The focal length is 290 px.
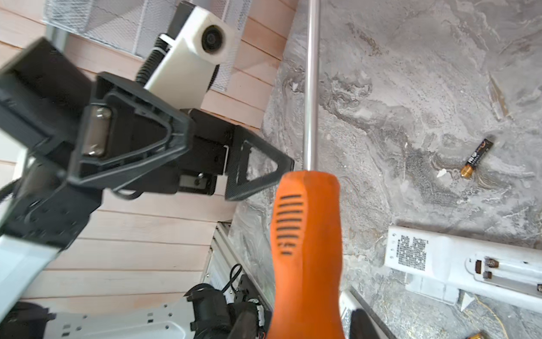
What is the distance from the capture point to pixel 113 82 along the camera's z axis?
0.580 feet

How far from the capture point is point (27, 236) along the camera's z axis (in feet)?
0.935

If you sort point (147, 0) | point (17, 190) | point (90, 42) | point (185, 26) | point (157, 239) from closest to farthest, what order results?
point (185, 26) → point (17, 190) → point (147, 0) → point (90, 42) → point (157, 239)

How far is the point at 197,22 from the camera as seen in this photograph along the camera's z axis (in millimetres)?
226

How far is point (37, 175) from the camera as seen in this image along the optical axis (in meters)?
0.276

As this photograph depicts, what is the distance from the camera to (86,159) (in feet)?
0.585

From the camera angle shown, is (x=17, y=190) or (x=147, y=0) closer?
(x=17, y=190)

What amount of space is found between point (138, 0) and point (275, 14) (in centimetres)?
32.5

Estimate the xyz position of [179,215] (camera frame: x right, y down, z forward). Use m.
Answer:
(-0.240, 0.113, 0.801)

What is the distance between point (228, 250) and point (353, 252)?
426 mm

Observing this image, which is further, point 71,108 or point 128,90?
point 71,108

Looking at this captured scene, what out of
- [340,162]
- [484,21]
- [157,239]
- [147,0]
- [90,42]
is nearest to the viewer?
[484,21]

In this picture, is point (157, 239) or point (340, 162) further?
point (157, 239)

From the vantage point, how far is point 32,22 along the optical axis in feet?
1.841

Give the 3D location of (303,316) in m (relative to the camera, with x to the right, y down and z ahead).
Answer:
(0.008, 0.033, 0.069)

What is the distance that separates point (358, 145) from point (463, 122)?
15.7 cm

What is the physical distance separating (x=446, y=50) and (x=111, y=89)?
373 millimetres

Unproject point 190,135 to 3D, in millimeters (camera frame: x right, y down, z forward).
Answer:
(-41, -16, 155)

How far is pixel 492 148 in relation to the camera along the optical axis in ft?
0.935

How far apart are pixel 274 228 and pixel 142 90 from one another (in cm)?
12.9

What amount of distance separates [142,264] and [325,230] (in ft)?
2.716

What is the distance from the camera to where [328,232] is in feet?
0.258

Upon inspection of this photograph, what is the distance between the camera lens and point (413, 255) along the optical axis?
0.320 m
